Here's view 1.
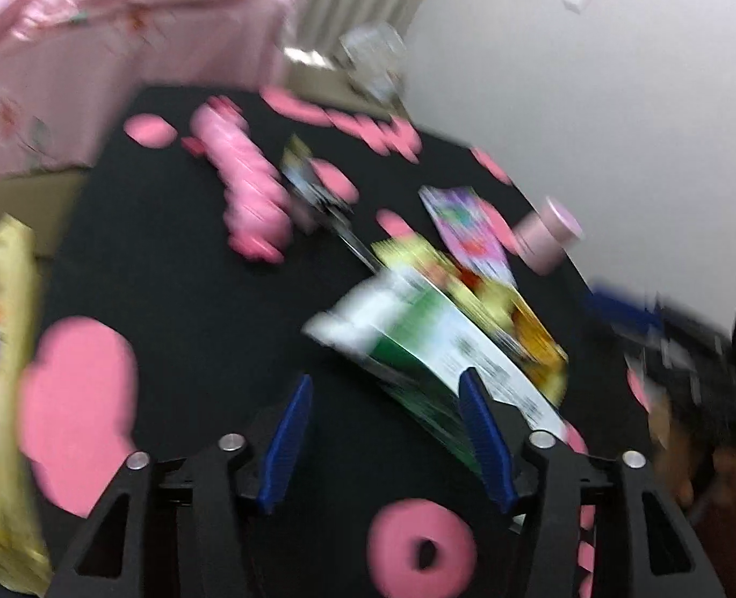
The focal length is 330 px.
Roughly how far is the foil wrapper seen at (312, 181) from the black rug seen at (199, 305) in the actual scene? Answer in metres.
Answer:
0.120m
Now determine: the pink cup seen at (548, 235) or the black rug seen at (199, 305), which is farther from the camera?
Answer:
the pink cup
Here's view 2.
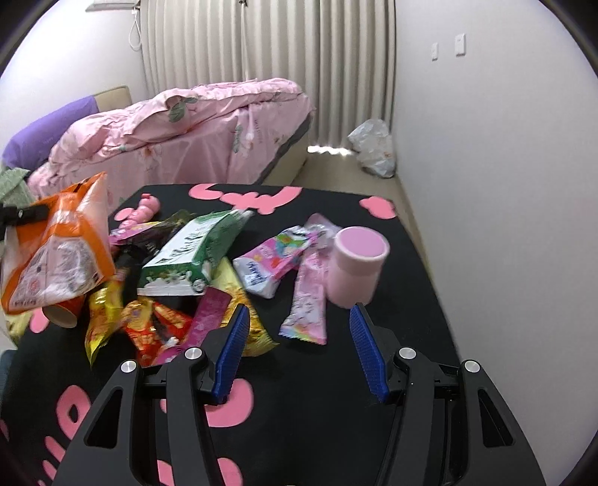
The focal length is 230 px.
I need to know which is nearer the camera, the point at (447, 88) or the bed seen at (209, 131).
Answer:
the bed seen at (209, 131)
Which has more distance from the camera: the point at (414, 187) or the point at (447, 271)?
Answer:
the point at (414, 187)
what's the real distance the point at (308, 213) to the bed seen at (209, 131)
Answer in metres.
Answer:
0.361m
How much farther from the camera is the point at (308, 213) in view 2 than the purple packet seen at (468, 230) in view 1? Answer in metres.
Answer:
0.073m
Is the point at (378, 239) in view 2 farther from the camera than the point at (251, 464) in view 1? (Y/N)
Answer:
Y
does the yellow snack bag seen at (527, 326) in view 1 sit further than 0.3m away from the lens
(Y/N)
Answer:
N
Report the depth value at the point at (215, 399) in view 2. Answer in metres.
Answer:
0.061m
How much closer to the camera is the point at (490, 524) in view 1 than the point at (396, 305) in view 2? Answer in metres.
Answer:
0.082m
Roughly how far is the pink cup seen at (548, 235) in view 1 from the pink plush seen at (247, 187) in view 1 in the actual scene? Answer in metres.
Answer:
0.283m
